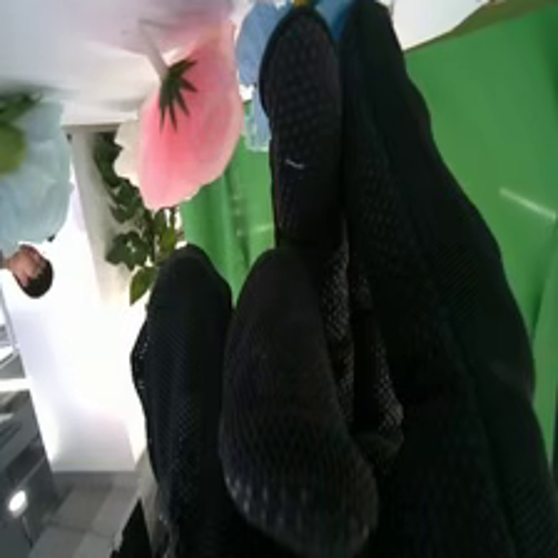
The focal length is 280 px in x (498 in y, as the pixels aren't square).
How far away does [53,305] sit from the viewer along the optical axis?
2.57 metres

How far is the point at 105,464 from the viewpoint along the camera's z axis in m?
2.84

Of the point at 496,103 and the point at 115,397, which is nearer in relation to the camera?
the point at 496,103

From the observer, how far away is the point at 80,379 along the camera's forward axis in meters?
2.69

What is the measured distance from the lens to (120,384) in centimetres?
271.2

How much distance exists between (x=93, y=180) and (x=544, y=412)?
322.3 cm

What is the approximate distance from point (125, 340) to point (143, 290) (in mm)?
319

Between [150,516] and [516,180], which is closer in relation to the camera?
[516,180]

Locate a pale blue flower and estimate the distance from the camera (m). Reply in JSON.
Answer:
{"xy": [36, 188], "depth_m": 0.118}

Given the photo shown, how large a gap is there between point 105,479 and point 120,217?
1.56m

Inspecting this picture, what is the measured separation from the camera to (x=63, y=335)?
2.62 meters

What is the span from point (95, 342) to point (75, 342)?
0.20 metres

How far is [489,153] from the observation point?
1039 millimetres

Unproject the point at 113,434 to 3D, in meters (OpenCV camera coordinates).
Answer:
(-1.673, 0.881, 2.775)

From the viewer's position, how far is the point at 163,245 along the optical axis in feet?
9.34

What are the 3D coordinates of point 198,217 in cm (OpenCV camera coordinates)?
(-39.8, -15.8, 133.9)

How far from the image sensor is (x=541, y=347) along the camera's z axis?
1.18 meters

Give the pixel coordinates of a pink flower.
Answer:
(190, 135)
